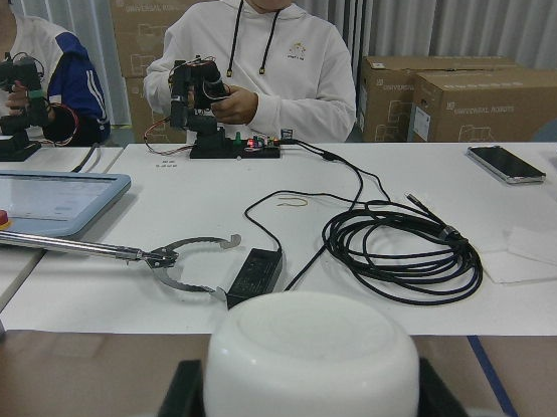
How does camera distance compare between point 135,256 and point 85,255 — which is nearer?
point 135,256

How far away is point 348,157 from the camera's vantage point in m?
1.017

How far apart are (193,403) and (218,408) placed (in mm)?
16

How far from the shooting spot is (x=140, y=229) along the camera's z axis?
0.759 meters

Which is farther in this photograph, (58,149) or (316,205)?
(58,149)

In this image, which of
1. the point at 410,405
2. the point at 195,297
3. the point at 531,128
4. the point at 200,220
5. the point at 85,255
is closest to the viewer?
the point at 410,405

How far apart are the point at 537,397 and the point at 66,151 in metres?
1.001

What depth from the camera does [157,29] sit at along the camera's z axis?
8.588 ft

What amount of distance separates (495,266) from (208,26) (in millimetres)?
1002

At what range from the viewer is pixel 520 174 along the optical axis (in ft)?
2.989

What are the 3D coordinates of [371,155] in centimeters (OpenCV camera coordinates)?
(20.2, -11.6, 102.2)

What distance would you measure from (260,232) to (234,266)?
99mm

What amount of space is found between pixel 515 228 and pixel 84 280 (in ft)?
2.170

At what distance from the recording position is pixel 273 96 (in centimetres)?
124.5

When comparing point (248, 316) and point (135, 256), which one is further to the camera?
point (135, 256)

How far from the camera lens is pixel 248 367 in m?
0.113

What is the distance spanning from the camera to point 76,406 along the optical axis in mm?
379

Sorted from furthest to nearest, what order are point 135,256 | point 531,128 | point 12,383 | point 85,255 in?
point 531,128 > point 85,255 > point 135,256 > point 12,383

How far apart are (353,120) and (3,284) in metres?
1.009

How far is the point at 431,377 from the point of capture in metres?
0.138

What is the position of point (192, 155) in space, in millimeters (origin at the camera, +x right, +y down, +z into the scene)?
(-188, -117, 1020)

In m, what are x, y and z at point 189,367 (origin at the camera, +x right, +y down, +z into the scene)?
(-0.028, 0.051, 0.148)

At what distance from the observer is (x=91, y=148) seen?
3.412 ft
